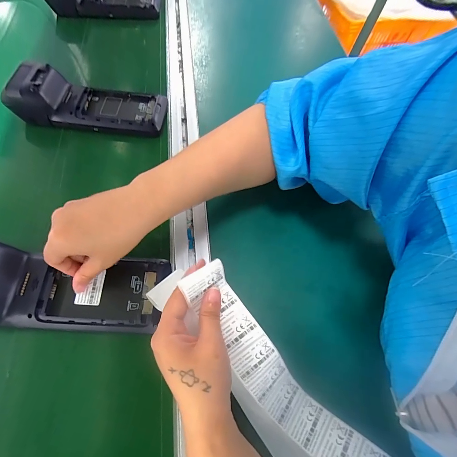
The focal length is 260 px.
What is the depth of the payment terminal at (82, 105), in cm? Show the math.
Edges: (5, 85), (163, 126)
Actual span ≈ 24.2 cm
Apparent span = √((163 − 5)² + (126 − 85)²) = 163 px
Distance from the camera = focal length × actual span / apparent span = 260 × 24.2 / 163 = 38.6 cm
